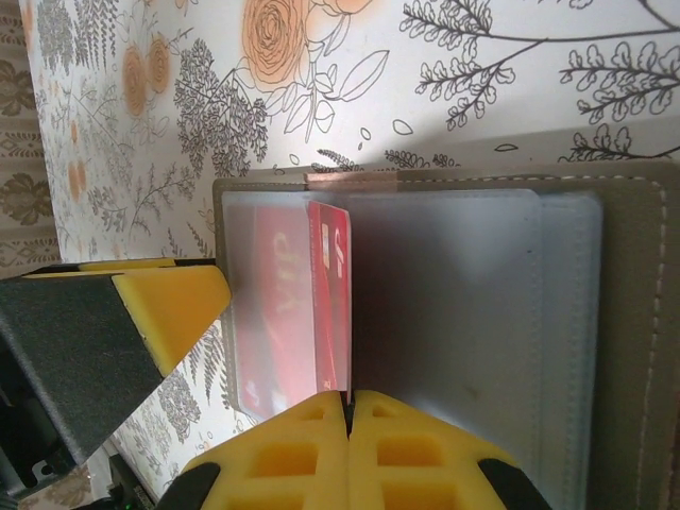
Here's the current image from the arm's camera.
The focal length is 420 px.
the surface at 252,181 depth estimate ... 165 millimeters
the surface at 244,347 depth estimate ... 162 millimeters
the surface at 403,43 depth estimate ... 105 millimeters
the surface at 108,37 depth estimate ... 268 millimeters
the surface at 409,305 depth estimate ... 99 millimeters
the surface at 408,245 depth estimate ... 98 millimeters
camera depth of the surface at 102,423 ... 124 millimeters
